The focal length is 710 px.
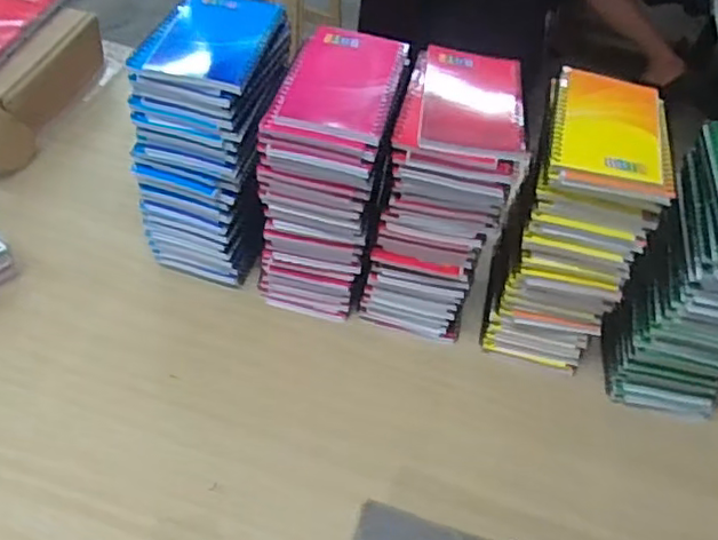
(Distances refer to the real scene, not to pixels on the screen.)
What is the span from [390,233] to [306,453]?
0.205 m

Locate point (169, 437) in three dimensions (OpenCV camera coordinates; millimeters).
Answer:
(-160, 141, 603)

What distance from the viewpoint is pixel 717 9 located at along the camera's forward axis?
2.349 m

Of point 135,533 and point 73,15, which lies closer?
point 135,533

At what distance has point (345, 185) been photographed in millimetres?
573

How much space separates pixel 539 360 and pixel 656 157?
9.06 inches

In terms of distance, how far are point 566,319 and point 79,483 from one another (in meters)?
0.443

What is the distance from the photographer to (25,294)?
70.0cm

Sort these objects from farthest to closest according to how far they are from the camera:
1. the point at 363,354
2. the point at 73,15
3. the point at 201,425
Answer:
the point at 73,15 > the point at 363,354 > the point at 201,425

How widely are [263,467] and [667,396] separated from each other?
1.253ft

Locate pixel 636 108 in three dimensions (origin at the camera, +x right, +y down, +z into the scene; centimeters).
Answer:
(23.2, -13.5, 59.8)

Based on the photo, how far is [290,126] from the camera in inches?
21.62

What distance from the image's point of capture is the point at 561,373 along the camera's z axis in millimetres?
698

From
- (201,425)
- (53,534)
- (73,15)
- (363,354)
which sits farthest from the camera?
(73,15)

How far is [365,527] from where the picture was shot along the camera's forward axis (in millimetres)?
566

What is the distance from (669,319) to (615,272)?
0.059 m

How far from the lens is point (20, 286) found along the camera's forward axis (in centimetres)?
70.8

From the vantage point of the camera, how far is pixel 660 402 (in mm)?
680

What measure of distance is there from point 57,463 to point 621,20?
8.351 feet

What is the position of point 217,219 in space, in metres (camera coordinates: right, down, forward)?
(-0.132, -0.047, 0.666)

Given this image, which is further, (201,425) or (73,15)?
(73,15)

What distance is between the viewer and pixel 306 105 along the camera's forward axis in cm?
55.5

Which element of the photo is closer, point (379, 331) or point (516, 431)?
point (516, 431)
